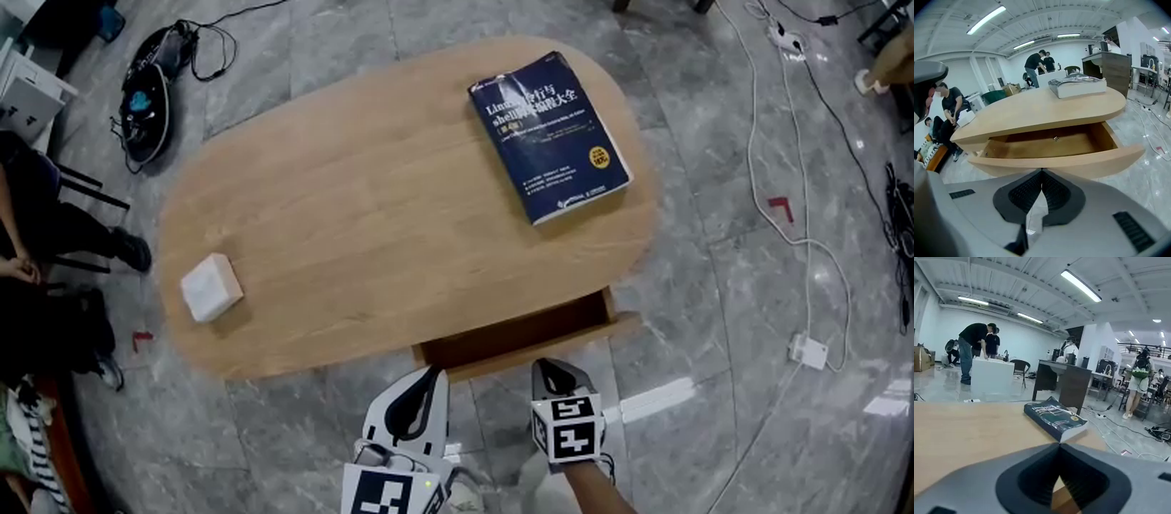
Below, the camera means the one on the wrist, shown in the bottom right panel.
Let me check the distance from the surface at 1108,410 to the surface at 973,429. around 8.6 feet
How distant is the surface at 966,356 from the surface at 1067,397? around 7.1 feet
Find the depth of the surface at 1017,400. around 6.4 feet
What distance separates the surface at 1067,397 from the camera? around 4.6 feet
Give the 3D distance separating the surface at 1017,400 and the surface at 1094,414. around 4.7 feet
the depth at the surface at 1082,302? around 9.6 feet
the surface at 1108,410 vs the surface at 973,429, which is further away the surface at 1108,410
